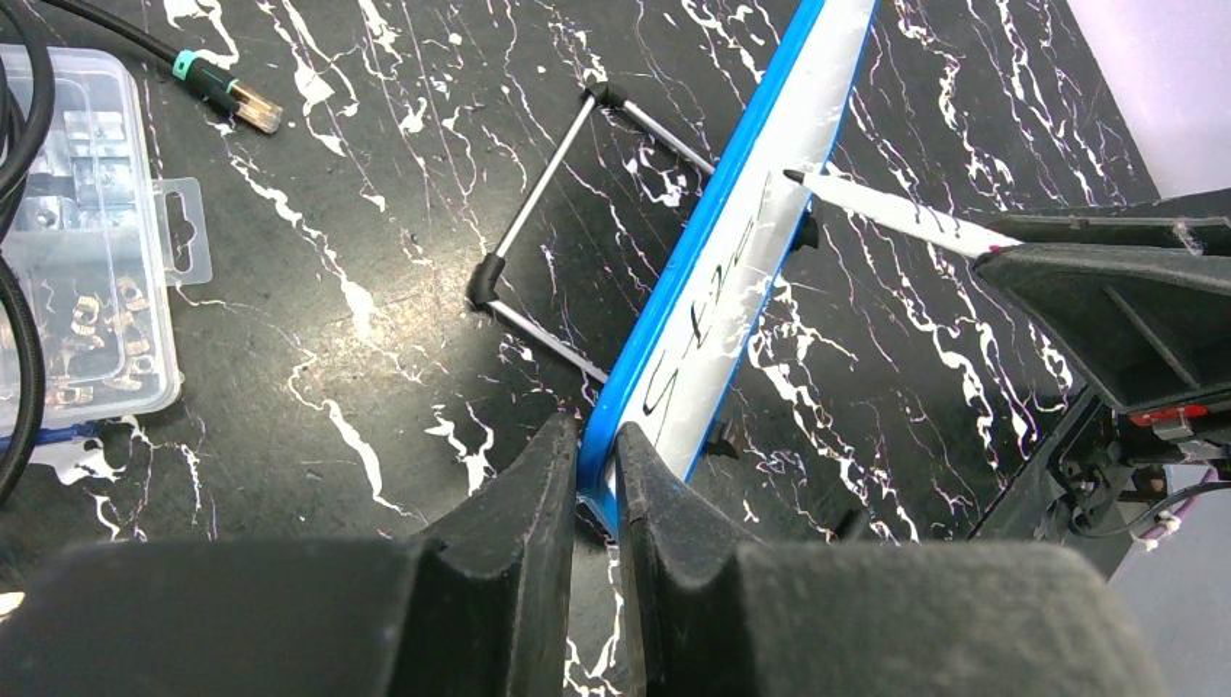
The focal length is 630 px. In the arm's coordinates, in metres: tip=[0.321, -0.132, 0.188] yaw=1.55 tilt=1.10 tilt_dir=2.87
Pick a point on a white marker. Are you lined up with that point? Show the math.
White marker: pixel (886, 209)
Where the gripper would land, going straight down: (445, 445)
Offset right in the picture ≈ 0.104 m
Offset up in the picture ≈ 0.074 m
Picture right, in the arm's axes = (cos(yaw), sin(yaw)) = (cos(1.55), sin(1.55)) = (0.021, 1.000)
Picture up, in the arm's axes = (-sin(yaw), cos(yaw)) = (-1.000, 0.021)
Move = offset right × picture right + offset up × picture up = 0.104 × (0.021, 1.000) + 0.074 × (-1.000, 0.021) = (-0.072, 0.106) m
New position = tip + move = (0.321, -0.132) + (-0.072, 0.106) = (0.249, -0.026) m
Length of the move = √((-0.072)² + 0.106²) = 0.128 m
Lined up (within 0.02 m)? 0.128 ≥ 0.02, so no
